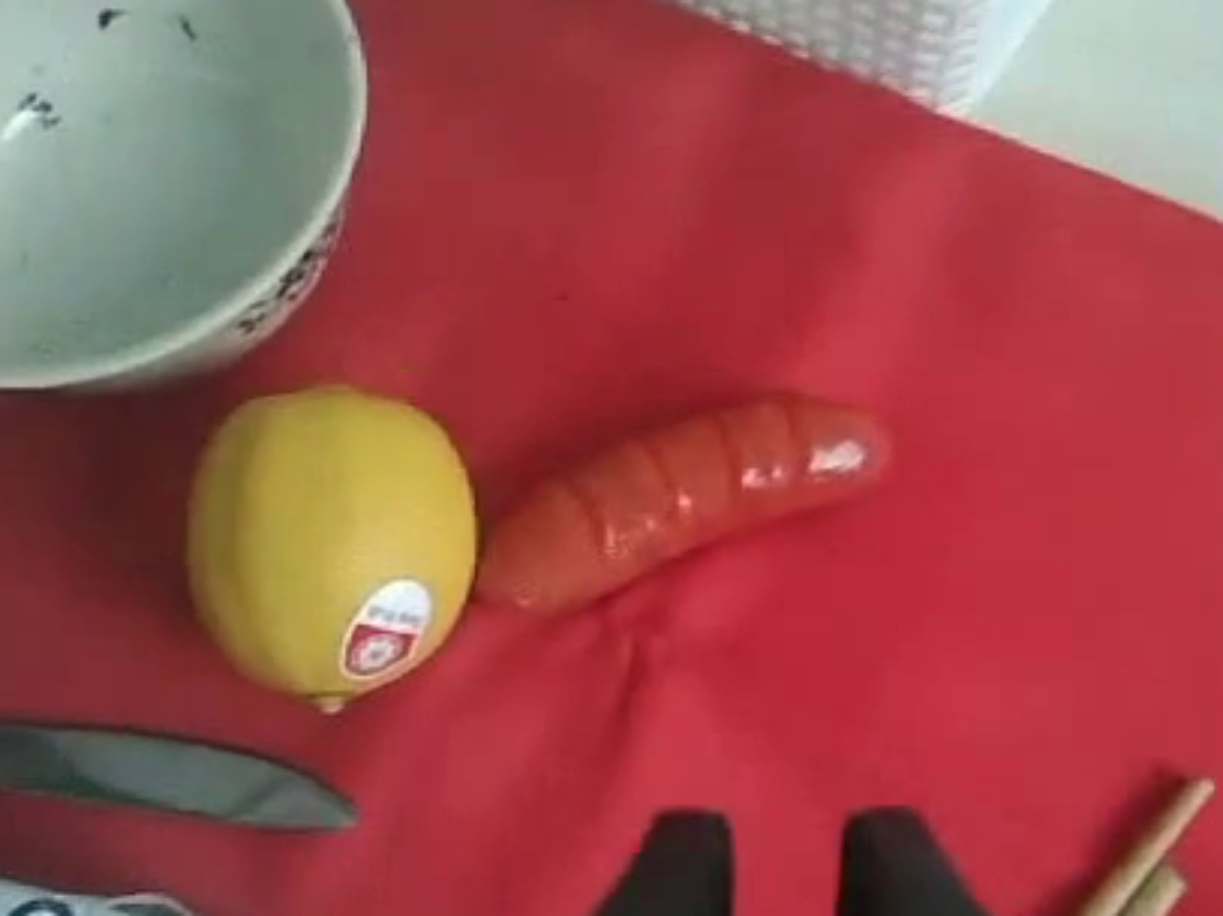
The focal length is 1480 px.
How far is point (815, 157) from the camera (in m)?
0.362
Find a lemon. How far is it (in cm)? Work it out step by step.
Location: (335, 518)
Edges: (332, 388), (332, 707)
Size in pixels = 707 - 388 = 319 px
Physical size ≈ 6.4 cm
Depth = focal length · physical size / size in pixels = 1480 · 6.4 / 319 = 29.7 cm
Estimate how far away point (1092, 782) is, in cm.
31.3
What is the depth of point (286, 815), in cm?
31.4
